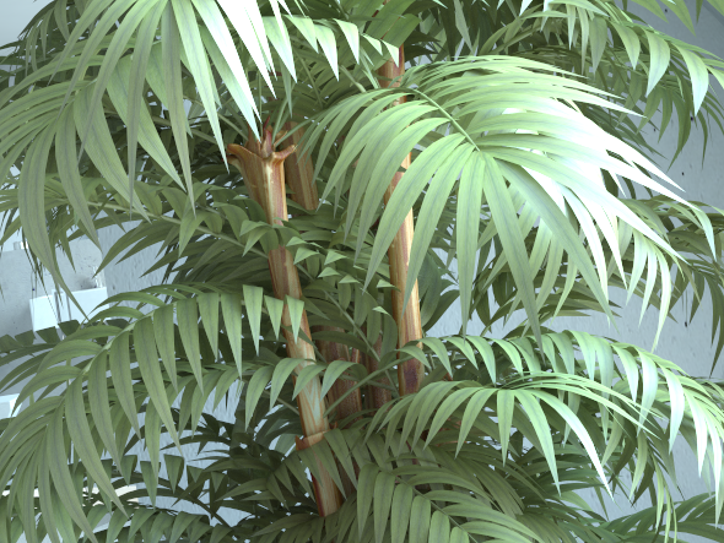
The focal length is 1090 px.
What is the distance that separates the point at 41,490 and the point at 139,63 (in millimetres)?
368

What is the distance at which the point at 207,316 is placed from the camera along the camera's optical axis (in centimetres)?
81

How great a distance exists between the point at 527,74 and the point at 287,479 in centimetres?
46

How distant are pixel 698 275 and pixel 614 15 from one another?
0.31 metres

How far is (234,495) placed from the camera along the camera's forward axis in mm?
1009

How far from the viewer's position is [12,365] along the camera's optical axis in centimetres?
202

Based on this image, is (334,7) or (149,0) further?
(334,7)

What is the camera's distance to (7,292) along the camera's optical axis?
2.01 metres

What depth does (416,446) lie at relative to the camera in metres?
0.88

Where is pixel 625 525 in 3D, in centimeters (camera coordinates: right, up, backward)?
(24, -23, -102)

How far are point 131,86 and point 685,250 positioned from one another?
61 cm

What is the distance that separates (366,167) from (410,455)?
1.20ft

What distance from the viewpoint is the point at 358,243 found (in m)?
0.54

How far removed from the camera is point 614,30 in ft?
3.26

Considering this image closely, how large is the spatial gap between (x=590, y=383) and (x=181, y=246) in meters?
0.30

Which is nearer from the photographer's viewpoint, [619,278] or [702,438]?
[702,438]

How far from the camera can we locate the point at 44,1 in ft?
6.54

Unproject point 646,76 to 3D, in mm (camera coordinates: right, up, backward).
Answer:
(273, 188, -1066)

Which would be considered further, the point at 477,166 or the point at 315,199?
the point at 315,199

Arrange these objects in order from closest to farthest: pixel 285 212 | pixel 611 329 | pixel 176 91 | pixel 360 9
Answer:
pixel 176 91 < pixel 360 9 < pixel 285 212 < pixel 611 329

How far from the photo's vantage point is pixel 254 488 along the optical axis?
96 cm

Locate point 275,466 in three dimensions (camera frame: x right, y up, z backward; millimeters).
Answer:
(-81, -182, -1025)

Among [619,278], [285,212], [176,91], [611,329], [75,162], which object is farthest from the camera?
[611,329]
